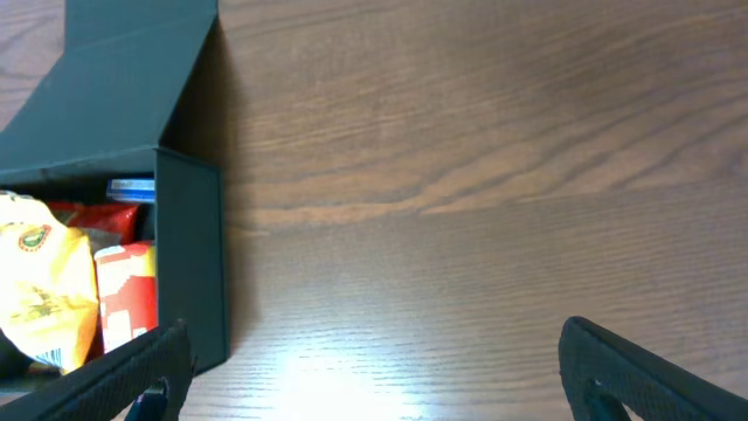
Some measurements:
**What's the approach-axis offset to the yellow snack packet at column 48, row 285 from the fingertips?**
about 7.3 inches

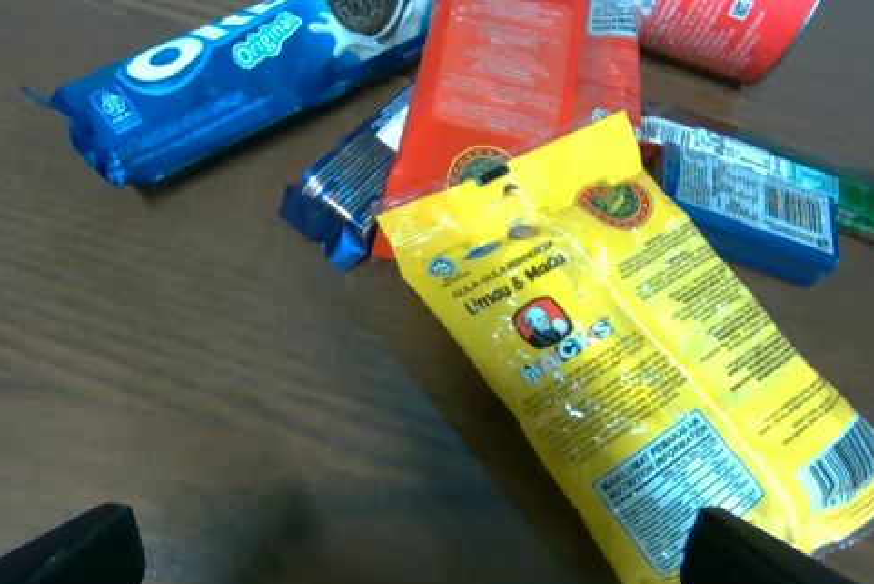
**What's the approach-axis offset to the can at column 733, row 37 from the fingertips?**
about 9.3 inches

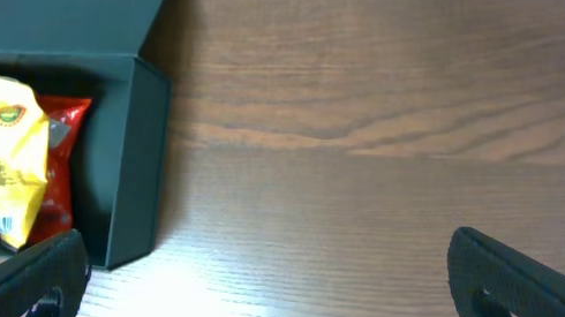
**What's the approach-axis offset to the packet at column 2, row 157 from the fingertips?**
about 8.6 inches

